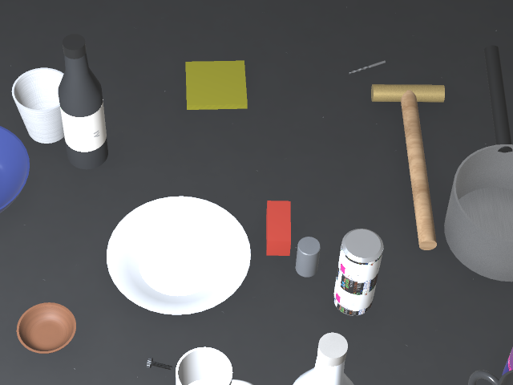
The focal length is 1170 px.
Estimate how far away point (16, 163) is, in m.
1.679
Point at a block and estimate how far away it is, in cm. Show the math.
Location: (278, 228)
Edges: (278, 200), (278, 255)
Size in pixels = 255 - 200 = 55 px
Actual size ~ 7.7 cm
Depth = focal length * actual size / size in pixels = 1170 * 7.7 / 55 = 163.8 cm
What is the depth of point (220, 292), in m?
1.572
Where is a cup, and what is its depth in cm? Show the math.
Location: (40, 96)
Edges: (37, 68), (38, 141)
Size in pixels = sqrt((38 - 37)**2 + (141 - 68)**2) = 73 px
Actual size ~ 10.7 cm
Depth = focal length * actual size / size in pixels = 1170 * 10.7 / 73 = 171.5 cm
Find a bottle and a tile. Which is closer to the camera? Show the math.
Bottle: at (82, 107), depth ~ 160.8 cm
Tile: at (216, 85), depth ~ 181.1 cm
Depths: 160.8 < 181.1
Closer to the camera: bottle
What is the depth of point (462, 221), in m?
1.579
